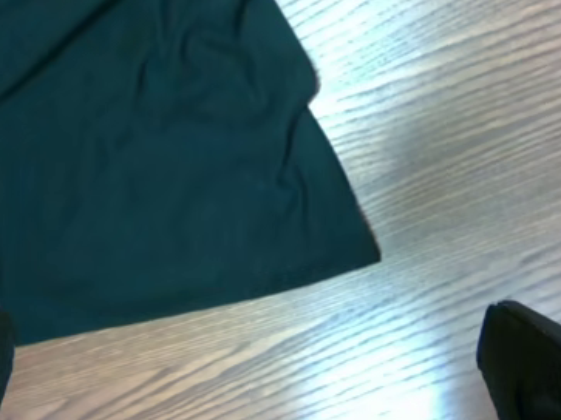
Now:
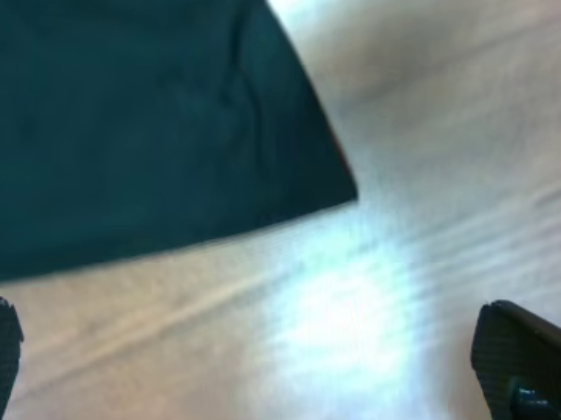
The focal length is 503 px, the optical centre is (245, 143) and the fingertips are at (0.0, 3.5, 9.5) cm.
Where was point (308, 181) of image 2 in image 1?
[341, 242]
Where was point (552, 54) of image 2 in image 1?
[515, 152]
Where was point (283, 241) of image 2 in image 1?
[322, 296]
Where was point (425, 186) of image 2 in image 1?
[433, 249]
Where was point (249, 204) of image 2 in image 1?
[296, 261]
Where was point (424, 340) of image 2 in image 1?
[440, 382]
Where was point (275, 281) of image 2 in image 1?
[315, 330]
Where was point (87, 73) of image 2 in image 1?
[182, 161]
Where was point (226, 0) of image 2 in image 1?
[284, 113]
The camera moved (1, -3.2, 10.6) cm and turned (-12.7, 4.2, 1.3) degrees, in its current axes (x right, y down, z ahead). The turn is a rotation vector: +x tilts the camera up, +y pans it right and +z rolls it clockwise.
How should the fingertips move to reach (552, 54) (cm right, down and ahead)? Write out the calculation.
Match in image 1: (515, 152)
Lens distortion: small
Without the rotation = (515, 152) rotated by (12.7, -4.2, -1.3) degrees = (473, 35)
Parallax in x = 473 - 552 = -79 px
Pixels from centre = 473 - 245 = 228 px
Depth = (focal length × move right - pixels from centre × move ahead) / parallax = (503 × 1 - 228 × 10.6) / (-79) = (503 - 2416.8) / (-79) = -1913.8 / (-79) = 24.2 cm
Right of the camera ≈ 14.9 cm
Down from the camera ≈ -4.3 cm
From the fingertips = (right, down, depth) - fingertips = (14.9, -4.3, 24.2) - (0.0, 3.5, 9.5) = (14.9, -7.8, 14.7) cm
Between the fingers? no
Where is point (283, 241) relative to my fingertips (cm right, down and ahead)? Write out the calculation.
Match in image 1: (322, 296)
Lens distortion: small
Without the rotation = (322, 296) rotated by (12.7, -4.2, -1.3) degrees = (284, 178)
Parallax in y = 178 - 241 = -63 px
Pixels from centre = 178 - 143 = 35 px
Depth = (focal length × move down - pixels from centre × move ahead) / parallax = (503 × (-3.2) - 35 × 10.6) / (-63) = (-1609.6 - 371) / (-63) = -1980.6 / (-63) = 31.4 cm
Right of the camera = (x - centre x) × depth / focal length = (283 - 245) × 31.4 / 503 = 2.4 cm
Down from the camera = (y - centre y) × depth / focal length = (241 - 143) × 31.4 / 503 = 6.1 cm
From the fingertips = (right, down, depth) - fingertips = (2.4, 6.1, 31.4) - (0.0, 3.5, 9.5) = (2.4, 2.6, 21.9) cm
Between the fingers? no
